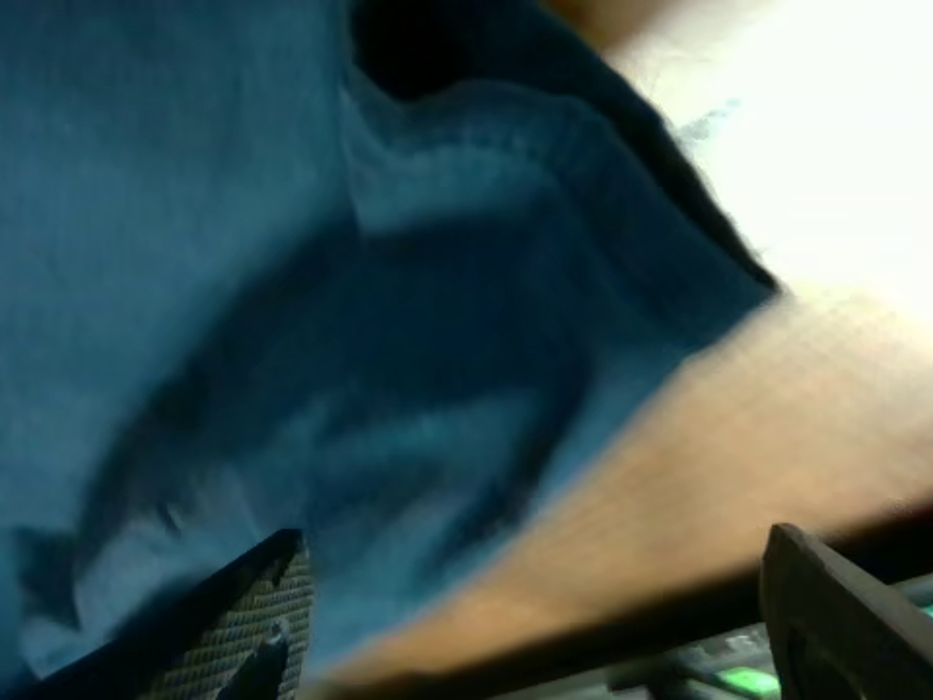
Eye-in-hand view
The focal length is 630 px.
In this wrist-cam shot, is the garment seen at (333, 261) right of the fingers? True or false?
false

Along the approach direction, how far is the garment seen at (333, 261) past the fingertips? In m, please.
0.05

